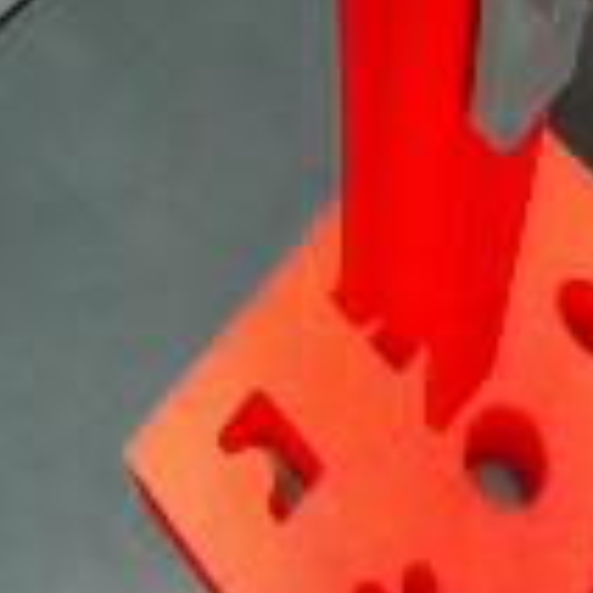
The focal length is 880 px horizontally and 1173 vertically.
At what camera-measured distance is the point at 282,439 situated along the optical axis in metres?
0.410

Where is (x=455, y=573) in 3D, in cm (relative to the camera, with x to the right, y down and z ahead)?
(6.6, 8.4, 36.5)

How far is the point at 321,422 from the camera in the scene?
15.39 inches

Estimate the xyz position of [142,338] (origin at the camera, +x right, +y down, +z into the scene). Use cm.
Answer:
(-7.8, 1.5, 46.6)

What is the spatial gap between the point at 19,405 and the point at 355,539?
185 mm

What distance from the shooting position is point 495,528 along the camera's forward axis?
370 mm

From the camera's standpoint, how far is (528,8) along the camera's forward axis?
0.404ft

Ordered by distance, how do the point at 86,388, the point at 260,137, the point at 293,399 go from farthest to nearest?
the point at 260,137
the point at 86,388
the point at 293,399

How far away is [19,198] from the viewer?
1.636ft

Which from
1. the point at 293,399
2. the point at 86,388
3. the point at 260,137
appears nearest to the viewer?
the point at 293,399

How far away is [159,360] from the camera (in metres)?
0.460

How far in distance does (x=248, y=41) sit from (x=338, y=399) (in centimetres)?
21.1

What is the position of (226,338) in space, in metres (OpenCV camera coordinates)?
(-0.031, 0.014, 0.408)

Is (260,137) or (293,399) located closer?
(293,399)

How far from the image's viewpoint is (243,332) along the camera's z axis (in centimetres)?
40.8

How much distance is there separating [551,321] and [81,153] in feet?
0.894

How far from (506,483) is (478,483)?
1.4 cm

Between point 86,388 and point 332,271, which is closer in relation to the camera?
point 332,271

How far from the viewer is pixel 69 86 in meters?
0.525

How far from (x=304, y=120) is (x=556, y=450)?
0.212 metres

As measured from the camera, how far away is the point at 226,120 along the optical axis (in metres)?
0.512

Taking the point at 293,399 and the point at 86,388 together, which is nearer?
the point at 293,399

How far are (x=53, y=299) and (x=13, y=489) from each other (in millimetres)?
77
